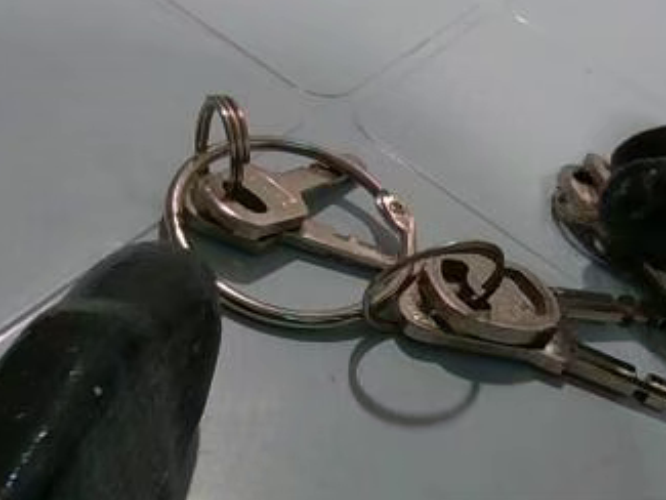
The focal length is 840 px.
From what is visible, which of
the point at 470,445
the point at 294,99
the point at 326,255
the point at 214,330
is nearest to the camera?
the point at 214,330

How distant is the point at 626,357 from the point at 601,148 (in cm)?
7.8

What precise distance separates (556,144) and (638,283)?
1.96 inches

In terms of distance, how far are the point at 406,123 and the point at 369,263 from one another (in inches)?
2.25

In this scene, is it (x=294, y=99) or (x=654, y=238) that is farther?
(x=294, y=99)

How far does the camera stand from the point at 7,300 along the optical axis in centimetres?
11.9

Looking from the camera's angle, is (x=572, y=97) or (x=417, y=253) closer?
(x=417, y=253)

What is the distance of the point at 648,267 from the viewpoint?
0.16 meters

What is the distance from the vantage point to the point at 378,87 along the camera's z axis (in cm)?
19.8

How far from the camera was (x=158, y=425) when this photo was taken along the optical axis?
8.1 cm

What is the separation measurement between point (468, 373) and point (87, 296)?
6.8cm

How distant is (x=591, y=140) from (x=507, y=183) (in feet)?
0.14

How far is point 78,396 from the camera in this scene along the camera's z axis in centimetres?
6.8

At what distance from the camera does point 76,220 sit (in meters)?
0.14

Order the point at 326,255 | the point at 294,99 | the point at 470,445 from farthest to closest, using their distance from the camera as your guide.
the point at 294,99, the point at 326,255, the point at 470,445

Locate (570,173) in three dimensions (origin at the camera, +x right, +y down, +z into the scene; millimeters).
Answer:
(55, -18, 187)

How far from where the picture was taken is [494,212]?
0.17 meters

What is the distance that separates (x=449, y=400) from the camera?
126 mm

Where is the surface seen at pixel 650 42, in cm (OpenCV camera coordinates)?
(11.3, -7.4, 28.4)

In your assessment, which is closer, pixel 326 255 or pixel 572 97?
pixel 326 255

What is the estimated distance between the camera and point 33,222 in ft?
0.43

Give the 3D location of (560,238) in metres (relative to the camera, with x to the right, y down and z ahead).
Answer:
(0.048, -0.002, 0.170)
